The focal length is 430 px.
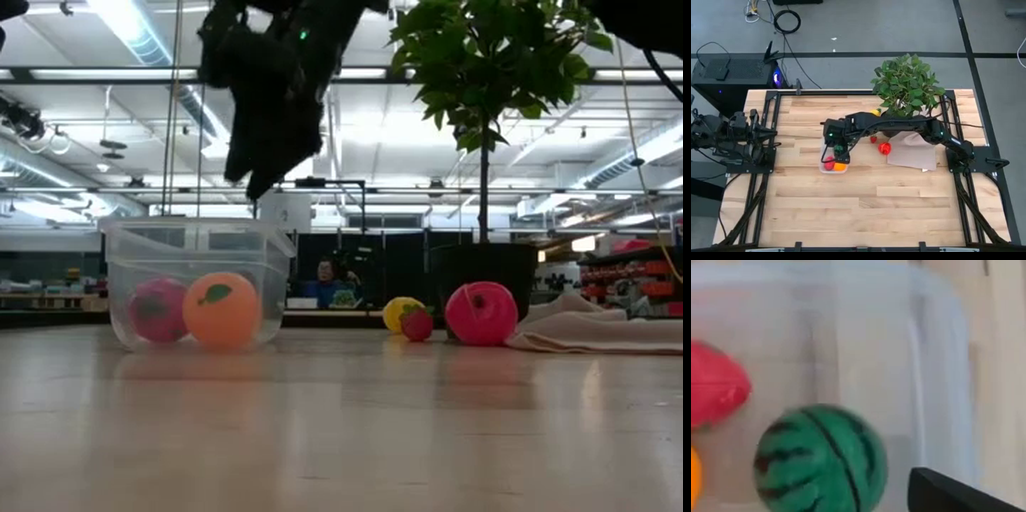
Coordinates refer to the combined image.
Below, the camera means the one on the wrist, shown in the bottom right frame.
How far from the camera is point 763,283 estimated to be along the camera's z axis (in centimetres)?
16.4

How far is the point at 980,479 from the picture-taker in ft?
0.859

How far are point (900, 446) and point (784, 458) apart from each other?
0.303 feet

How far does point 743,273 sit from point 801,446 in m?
0.074

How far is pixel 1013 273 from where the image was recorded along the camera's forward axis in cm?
28.5

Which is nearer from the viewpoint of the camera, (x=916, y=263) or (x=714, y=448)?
(x=714, y=448)

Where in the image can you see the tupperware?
[732, 428]

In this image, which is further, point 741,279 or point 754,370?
point 754,370

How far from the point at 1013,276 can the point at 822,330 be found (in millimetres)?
120

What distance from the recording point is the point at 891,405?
0.255 m

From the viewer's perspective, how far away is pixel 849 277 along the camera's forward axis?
17.2 centimetres

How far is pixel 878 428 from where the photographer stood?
251 millimetres

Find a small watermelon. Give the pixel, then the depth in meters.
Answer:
[820,467], 0.178 meters

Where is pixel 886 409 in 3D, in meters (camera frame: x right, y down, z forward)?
(0.015, 0.013, 0.254)

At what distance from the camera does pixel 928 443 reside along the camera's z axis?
0.257m

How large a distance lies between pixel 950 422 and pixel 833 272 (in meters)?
0.074

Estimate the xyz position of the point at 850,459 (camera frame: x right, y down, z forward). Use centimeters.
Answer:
(-0.4, 3.1, 18.4)

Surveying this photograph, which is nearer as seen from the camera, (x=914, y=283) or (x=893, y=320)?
(x=914, y=283)

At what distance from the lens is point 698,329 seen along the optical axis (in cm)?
23.4
